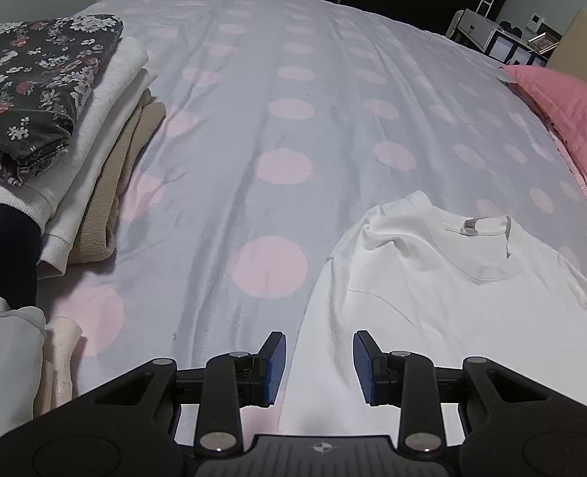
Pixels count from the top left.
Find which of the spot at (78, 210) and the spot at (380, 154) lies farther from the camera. The spot at (380, 154).
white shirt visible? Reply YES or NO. YES.
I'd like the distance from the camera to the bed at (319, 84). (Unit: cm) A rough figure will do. 57 cm.
